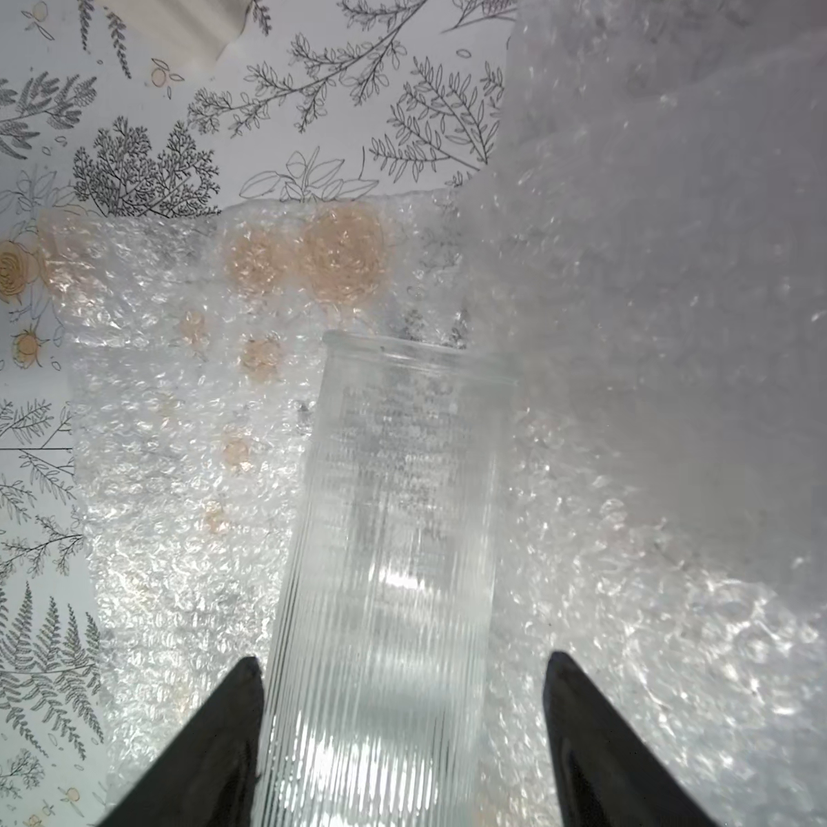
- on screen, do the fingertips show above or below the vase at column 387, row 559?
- In the shot, the fingertips are below the vase at column 387, row 559.
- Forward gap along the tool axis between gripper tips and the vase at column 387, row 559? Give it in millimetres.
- Looks like 94 millimetres.
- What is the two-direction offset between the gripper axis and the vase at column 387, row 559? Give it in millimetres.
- It's 6 millimetres to the left and 56 millimetres down.
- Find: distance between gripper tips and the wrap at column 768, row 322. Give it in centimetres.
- Approximately 16.4 centimetres.
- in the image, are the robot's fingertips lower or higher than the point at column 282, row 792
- In the image, the robot's fingertips appear higher than the point at column 282, row 792.
